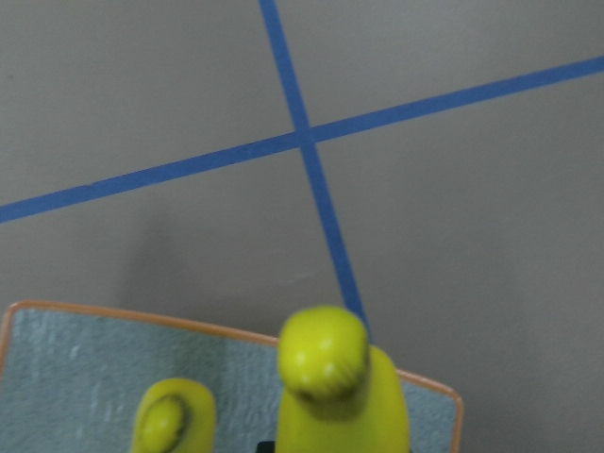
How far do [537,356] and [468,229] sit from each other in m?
0.079

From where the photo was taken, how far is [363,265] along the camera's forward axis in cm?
25.2

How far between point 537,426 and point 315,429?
175mm

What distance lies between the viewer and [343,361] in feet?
0.425

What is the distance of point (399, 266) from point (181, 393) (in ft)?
0.437

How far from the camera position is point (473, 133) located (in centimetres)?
25.2

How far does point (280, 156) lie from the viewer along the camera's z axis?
259 mm

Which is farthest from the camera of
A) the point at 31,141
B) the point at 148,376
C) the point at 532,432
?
the point at 31,141

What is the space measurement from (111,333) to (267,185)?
0.378 feet

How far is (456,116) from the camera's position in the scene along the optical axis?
25.4cm

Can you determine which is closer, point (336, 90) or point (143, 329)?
point (143, 329)

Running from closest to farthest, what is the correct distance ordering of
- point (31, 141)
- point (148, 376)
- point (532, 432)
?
1. point (148, 376)
2. point (532, 432)
3. point (31, 141)

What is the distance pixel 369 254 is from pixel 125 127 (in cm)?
16.5

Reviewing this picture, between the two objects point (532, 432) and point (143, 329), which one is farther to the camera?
point (532, 432)

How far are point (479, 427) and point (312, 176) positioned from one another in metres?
0.168

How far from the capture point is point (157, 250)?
26.0 cm

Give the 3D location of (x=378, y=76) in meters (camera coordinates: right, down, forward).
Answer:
(0.045, -0.089, 0.258)

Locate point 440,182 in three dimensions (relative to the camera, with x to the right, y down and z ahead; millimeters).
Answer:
(80, -26, 252)

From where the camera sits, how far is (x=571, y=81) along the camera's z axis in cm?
25.0

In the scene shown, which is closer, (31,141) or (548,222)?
(548,222)

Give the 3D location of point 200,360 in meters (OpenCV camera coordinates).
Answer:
(-0.046, 0.059, 0.198)

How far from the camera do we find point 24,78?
272 millimetres

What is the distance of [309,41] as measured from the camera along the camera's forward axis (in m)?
0.262
